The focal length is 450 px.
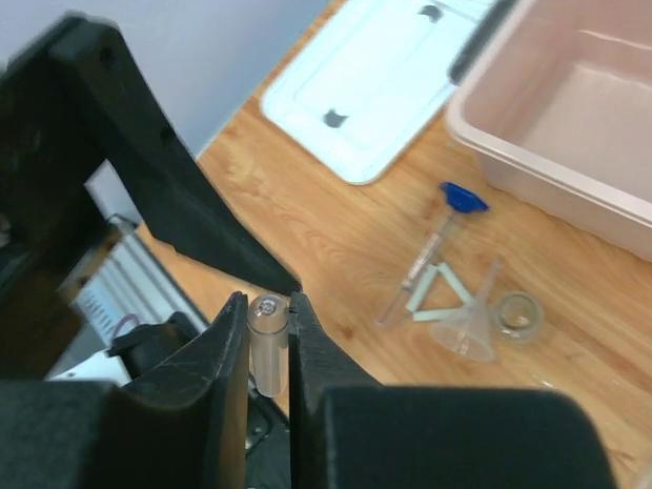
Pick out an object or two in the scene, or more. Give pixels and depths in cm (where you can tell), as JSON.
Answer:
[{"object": "funnel", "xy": [469, 331], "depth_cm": 44.5}, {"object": "blue-tipped dropper", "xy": [437, 242], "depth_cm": 50.3}, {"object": "small clear uncapped tube", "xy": [267, 347]}]

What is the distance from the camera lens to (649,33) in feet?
1.436

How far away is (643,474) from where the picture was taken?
1.294 ft

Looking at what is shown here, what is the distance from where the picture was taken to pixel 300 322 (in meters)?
0.113

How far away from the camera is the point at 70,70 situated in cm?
13.1

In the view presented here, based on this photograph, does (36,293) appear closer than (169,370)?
No

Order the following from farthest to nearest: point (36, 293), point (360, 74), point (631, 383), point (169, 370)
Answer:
point (360, 74) > point (631, 383) > point (36, 293) > point (169, 370)

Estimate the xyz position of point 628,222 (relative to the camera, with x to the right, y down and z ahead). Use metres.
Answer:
(0.234, -0.017, 0.369)

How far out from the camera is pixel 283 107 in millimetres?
624

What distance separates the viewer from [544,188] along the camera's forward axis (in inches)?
16.14

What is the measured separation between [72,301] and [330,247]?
1.278 ft

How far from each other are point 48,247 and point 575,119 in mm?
512

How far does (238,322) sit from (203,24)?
584 mm

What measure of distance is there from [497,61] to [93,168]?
35.6 cm

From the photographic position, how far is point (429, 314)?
18.89 inches

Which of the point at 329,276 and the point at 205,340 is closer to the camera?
the point at 205,340

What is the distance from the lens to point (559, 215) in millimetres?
454

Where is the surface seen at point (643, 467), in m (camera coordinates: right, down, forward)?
(0.263, 0.186, 0.395)
